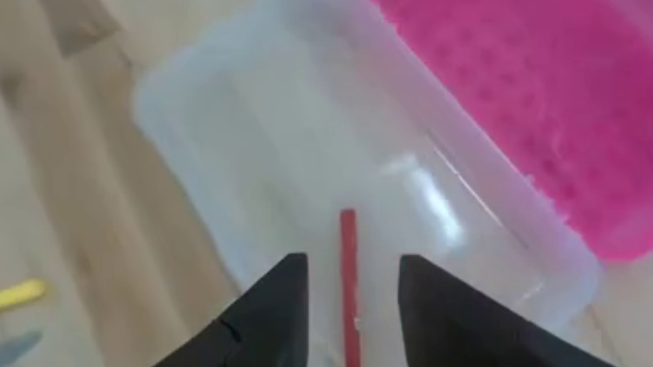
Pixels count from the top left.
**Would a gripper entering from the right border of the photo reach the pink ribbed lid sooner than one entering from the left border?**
Yes.

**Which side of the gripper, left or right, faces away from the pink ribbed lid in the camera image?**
Left.

